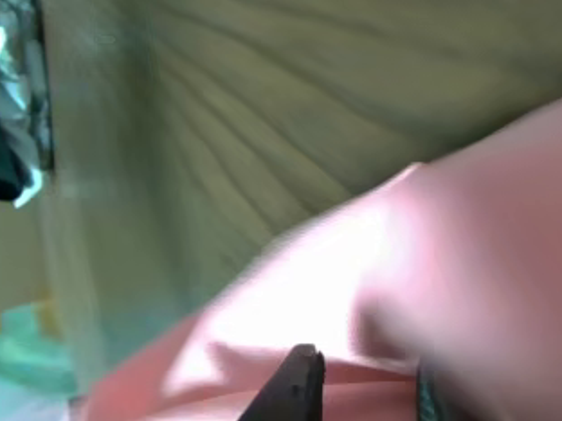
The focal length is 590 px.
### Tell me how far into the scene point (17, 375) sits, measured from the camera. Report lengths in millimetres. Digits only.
1159

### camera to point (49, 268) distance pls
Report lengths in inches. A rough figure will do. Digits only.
41

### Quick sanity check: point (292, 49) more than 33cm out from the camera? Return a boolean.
False

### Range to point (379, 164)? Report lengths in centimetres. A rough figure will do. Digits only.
12

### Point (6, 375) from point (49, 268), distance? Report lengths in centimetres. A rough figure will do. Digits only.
26

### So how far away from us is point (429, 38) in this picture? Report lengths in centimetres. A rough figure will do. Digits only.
10

